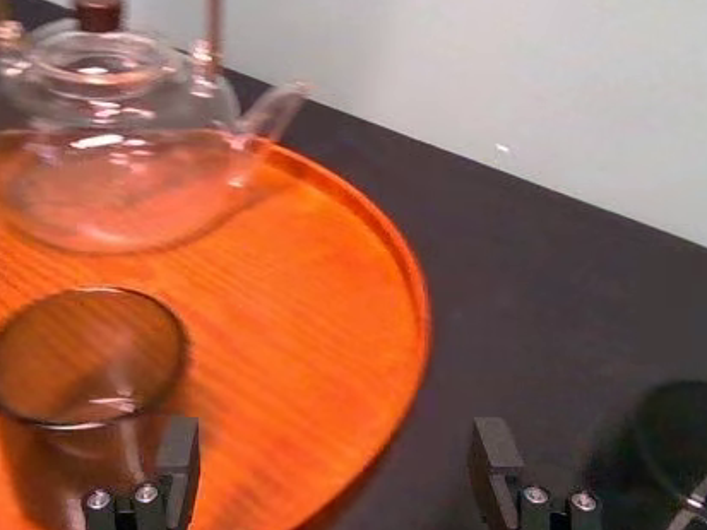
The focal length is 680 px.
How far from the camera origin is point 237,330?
0.32 metres

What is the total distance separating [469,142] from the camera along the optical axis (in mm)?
504

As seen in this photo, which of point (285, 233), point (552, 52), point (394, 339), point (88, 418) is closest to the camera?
point (88, 418)

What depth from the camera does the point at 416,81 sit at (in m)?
0.51

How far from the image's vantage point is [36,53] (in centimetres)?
32.8

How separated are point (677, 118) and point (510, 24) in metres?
0.12

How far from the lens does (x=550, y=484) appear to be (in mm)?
274

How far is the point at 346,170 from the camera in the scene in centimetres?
46.7

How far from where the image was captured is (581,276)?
1.285 feet

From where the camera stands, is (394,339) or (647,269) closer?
(394,339)

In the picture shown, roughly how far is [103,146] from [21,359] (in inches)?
5.12

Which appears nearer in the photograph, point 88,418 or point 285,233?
point 88,418

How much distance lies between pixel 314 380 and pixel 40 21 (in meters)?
0.55

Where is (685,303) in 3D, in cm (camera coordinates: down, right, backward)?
(2.1, 18.2, -38.1)

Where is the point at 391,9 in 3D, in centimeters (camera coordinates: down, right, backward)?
(-18.9, 2.8, -49.2)

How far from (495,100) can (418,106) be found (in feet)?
0.21

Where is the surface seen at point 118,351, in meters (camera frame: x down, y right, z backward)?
(0.033, -0.089, -0.253)

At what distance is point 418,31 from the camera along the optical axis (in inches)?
19.22

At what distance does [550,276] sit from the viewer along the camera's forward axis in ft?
1.27

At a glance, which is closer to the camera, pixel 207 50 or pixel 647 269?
pixel 207 50

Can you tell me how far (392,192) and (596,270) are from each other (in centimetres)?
13.4

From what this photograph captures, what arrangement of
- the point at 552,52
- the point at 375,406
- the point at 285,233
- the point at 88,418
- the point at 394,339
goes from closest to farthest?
the point at 88,418 < the point at 375,406 < the point at 394,339 < the point at 285,233 < the point at 552,52

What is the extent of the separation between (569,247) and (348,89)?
22.8cm
